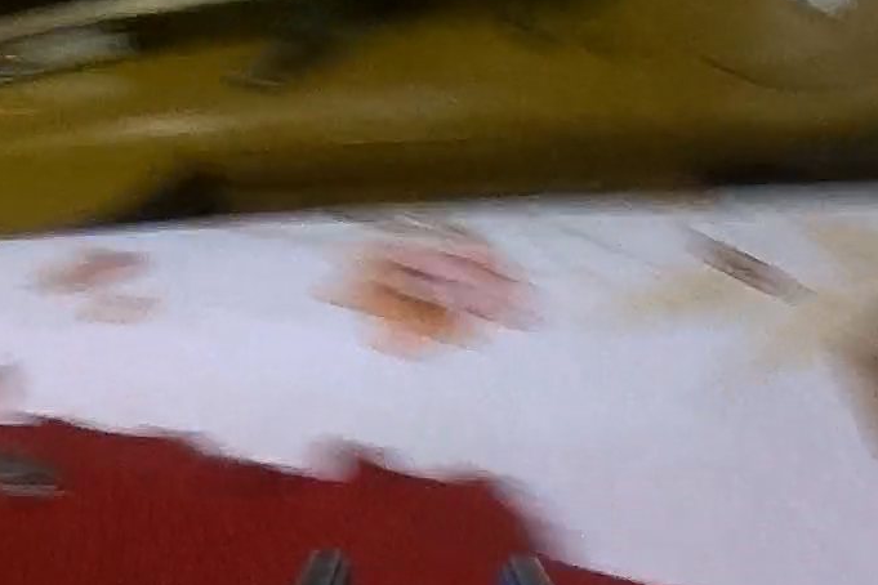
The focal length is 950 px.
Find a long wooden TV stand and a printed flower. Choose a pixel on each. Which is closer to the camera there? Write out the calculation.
Long wooden TV stand: pixel (672, 74), depth ~ 64.1 cm
Printed flower: pixel (428, 284), depth ~ 33.0 cm
Comparison: 33.0 < 64.1
Closer: printed flower
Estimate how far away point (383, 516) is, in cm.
23.3
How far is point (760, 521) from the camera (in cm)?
22.4
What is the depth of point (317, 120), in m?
0.668
